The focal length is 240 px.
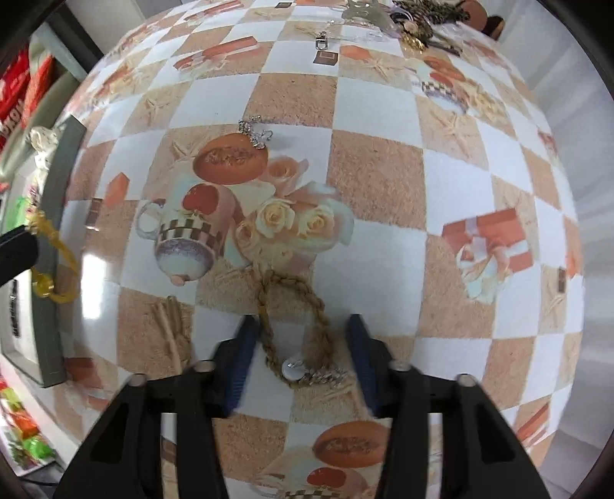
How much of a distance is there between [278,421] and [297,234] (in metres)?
0.113

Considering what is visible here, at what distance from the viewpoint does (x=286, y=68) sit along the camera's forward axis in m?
0.153

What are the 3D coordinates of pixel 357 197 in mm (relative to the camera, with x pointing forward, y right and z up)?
(135, 34, 39)

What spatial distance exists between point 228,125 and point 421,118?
149 millimetres

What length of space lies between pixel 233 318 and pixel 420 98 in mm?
221

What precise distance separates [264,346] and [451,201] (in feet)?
0.496

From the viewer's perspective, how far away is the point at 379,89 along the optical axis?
148 millimetres

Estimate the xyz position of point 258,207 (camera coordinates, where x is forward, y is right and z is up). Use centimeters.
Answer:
(13.6, -2.5, 3.2)

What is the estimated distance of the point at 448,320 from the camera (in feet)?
0.405

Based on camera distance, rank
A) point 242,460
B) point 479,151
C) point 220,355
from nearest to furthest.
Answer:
point 220,355 < point 242,460 < point 479,151

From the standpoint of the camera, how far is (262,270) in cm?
13.1

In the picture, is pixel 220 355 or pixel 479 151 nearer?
pixel 220 355

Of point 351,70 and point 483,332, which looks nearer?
point 483,332

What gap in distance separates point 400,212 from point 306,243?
0.061 m

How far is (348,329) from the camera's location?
118 mm

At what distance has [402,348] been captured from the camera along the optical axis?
12.3 cm

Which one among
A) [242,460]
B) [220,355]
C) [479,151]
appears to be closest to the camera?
[220,355]

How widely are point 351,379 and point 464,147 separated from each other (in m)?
0.189

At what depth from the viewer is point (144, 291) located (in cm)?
13.2

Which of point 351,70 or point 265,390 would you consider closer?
point 265,390

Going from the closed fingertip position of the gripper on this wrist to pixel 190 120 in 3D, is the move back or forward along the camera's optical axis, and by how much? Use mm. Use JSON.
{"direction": "forward", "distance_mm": 19}

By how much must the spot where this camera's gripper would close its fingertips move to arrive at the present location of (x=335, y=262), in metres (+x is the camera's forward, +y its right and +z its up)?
(0.001, 0.018, 0.036)

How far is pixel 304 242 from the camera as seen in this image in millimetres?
133

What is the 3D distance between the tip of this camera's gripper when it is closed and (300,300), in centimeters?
1.6

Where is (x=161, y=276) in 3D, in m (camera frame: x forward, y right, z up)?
(0.133, -0.089, -0.009)

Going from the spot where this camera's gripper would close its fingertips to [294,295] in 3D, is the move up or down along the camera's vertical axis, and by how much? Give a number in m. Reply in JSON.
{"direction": "up", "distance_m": 0.018}

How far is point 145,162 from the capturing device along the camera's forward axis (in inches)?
5.72
